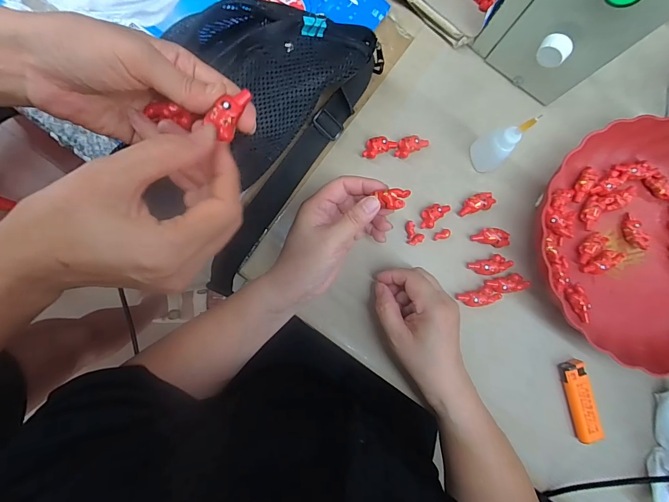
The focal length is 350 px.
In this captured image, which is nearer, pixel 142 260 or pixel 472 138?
pixel 142 260

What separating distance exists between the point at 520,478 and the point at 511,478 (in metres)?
0.017

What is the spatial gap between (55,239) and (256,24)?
21.5 centimetres

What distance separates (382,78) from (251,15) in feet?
0.496

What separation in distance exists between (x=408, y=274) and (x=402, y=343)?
61mm

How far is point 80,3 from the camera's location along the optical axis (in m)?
0.347

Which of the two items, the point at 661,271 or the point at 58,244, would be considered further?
the point at 661,271

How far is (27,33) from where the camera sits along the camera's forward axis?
0.184 m

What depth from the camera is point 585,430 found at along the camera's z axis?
353mm

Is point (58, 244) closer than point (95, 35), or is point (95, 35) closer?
point (58, 244)

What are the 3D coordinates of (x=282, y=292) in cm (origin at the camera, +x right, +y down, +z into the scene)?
(-4.5, 3.6, 30.3)

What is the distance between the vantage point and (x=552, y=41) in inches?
11.95

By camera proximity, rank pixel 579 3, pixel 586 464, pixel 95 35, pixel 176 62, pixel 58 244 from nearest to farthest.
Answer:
pixel 58 244
pixel 95 35
pixel 176 62
pixel 579 3
pixel 586 464

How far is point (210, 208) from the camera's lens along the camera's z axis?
0.598 feet

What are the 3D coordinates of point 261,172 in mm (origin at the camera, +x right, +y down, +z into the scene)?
(-69, -75, 331)

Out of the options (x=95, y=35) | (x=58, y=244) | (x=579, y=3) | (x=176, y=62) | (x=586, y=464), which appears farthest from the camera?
(x=586, y=464)

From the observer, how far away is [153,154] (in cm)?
17.5

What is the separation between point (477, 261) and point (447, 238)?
0.135 feet

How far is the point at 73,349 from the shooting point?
532mm

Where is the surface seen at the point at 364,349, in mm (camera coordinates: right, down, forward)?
(31, 101, 359)

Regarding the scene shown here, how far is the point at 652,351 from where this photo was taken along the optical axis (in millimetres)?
352

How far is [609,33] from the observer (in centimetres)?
28.9

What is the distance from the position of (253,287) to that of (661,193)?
44.0 centimetres
